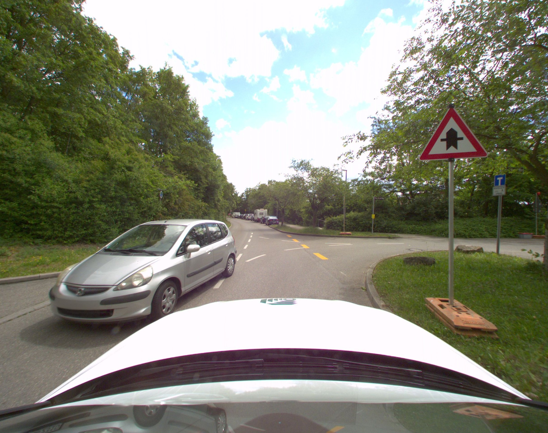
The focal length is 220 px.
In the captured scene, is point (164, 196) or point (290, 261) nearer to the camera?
point (290, 261)

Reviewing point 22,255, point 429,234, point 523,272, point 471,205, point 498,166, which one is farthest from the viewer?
point 471,205

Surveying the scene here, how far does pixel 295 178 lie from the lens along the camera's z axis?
20156 mm

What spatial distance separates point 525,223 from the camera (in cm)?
1541

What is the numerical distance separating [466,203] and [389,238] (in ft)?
28.8

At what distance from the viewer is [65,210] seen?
7303 mm

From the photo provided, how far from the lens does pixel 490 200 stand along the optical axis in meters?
18.9

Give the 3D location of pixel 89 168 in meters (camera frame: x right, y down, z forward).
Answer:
(-7.25, -1.85, 8.63)

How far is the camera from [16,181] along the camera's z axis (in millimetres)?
6478

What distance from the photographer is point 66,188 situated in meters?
7.30

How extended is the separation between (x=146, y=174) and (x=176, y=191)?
8.60 ft

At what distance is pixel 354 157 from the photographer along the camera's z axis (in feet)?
16.9

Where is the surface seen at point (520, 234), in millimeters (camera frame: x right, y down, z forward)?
(16509, 1193, 14607)

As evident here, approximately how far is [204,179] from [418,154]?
1891cm

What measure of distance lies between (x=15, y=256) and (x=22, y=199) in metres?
1.89

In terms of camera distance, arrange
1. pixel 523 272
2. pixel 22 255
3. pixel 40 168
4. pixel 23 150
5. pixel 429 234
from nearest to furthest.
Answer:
pixel 523 272
pixel 22 255
pixel 23 150
pixel 40 168
pixel 429 234

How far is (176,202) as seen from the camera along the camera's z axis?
13.5 m

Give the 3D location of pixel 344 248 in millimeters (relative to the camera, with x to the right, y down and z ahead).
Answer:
(3456, 1535, 10739)

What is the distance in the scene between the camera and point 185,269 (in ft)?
12.8

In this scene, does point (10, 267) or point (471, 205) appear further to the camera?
point (471, 205)

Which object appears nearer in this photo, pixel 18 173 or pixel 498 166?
pixel 18 173

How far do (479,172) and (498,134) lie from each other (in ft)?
16.9

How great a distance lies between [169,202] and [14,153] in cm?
662
